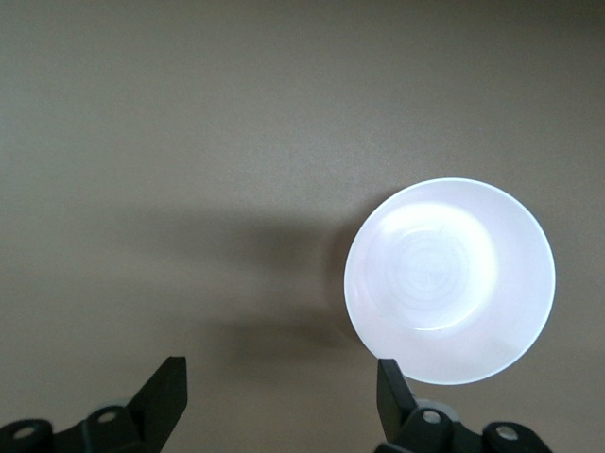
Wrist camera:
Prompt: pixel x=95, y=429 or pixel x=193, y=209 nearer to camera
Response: pixel x=95, y=429

